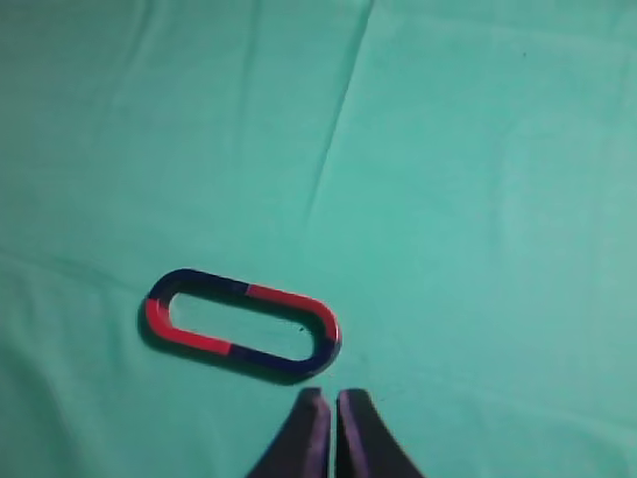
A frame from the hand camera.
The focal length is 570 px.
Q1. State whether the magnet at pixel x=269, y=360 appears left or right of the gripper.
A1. Hmm, left.

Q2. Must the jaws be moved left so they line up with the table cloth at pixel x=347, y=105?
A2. no

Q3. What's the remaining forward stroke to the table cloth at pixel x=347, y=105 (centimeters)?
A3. The table cloth at pixel x=347, y=105 is 42.9 centimeters ahead.

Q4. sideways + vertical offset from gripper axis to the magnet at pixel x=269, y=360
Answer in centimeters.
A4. Go 4.1 centimeters left and 18.3 centimeters down.

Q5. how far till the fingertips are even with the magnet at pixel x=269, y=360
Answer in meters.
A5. 0.273 meters ahead.

